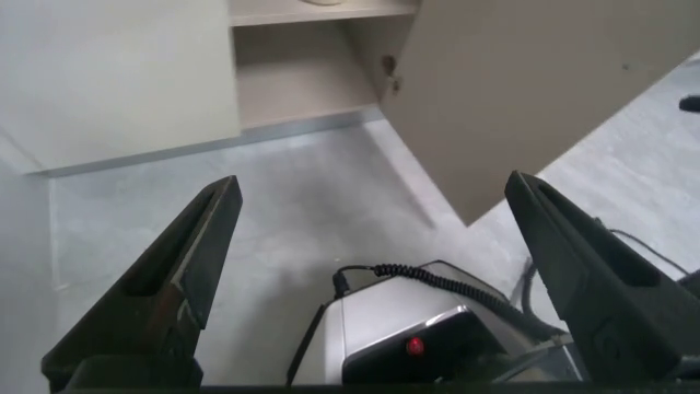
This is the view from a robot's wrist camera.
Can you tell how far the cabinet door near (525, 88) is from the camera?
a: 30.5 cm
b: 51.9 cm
b
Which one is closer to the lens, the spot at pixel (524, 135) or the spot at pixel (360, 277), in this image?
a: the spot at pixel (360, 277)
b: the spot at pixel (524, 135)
b
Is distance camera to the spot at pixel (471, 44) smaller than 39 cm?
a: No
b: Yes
a
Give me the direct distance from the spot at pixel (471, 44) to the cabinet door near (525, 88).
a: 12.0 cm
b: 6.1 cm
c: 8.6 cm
a
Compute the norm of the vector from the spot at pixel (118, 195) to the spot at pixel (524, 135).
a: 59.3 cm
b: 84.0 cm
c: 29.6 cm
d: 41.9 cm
b
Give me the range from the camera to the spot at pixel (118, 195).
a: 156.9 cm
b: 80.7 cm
b
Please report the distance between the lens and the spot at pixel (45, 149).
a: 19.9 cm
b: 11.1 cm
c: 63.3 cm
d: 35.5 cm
c
